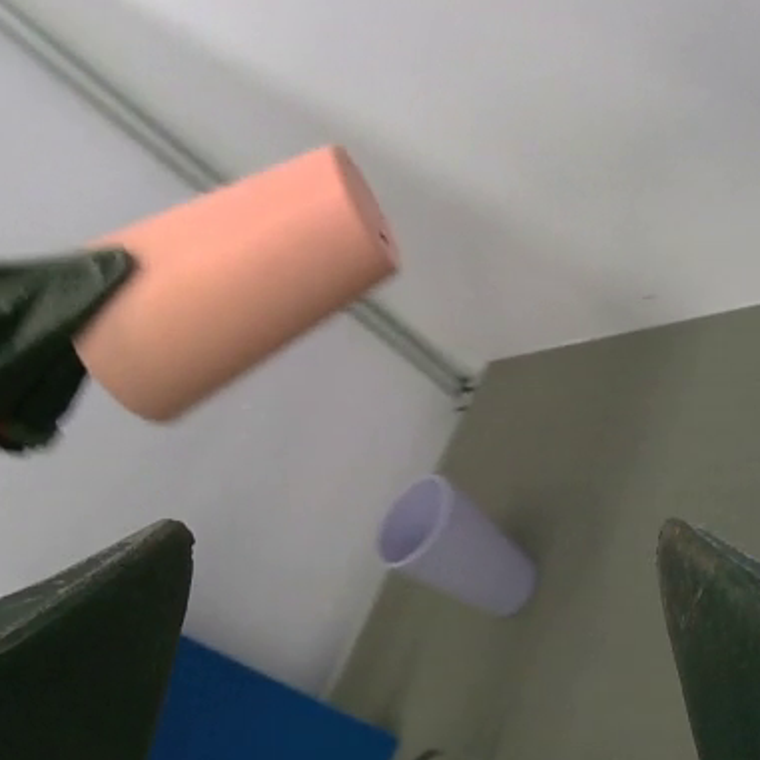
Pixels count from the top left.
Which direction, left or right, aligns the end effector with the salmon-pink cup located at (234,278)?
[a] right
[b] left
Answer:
b
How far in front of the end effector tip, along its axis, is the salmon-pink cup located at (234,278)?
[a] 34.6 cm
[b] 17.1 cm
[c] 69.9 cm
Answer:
b
